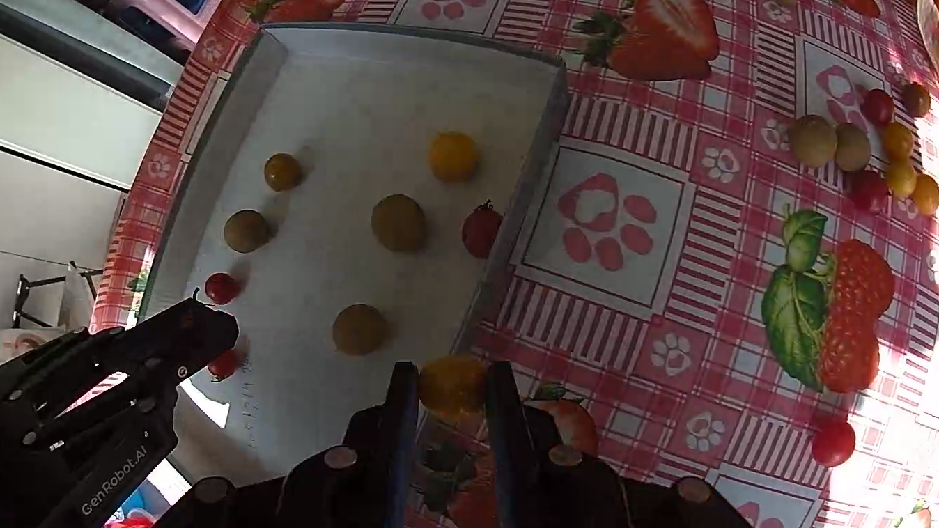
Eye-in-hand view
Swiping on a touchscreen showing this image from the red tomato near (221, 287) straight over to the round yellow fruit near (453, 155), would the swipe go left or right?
Right

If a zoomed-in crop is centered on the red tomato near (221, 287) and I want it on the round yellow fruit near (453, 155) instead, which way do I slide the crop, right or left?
Right

